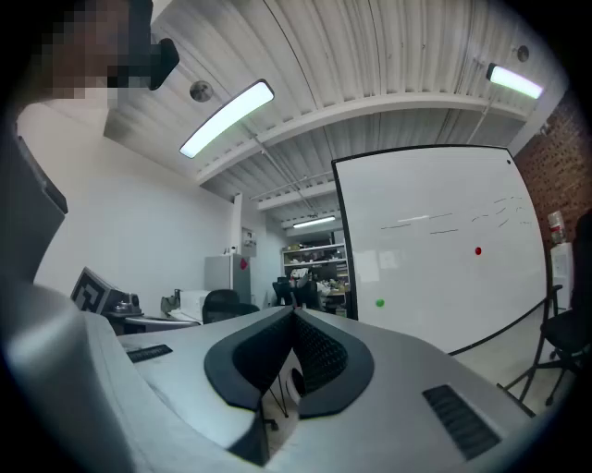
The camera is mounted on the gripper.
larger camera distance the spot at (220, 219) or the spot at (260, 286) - The spot at (260, 286).
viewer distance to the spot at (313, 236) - 520 centimeters.
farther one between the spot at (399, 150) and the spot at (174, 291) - The spot at (174, 291).
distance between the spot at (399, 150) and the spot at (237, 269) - 265 centimeters.
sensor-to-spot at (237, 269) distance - 239 centimeters.
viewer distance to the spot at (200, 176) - 249 centimeters.
